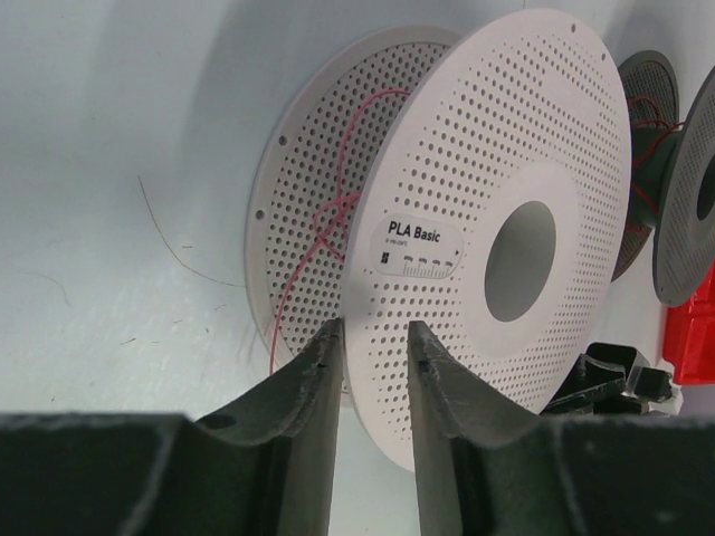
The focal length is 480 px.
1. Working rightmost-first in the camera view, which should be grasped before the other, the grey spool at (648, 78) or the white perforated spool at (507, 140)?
the grey spool
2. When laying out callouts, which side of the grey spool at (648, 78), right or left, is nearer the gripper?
left
